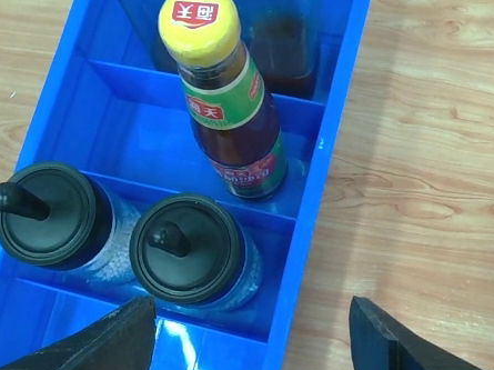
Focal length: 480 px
lateral correction for the yellow cap at (x=200, y=27)	Left.
lateral correction for the yellow-capped bottle at (x=233, y=110)	Left.
TCP approach offset of the yellow cap at (x=200, y=27)	11.1 centimeters.
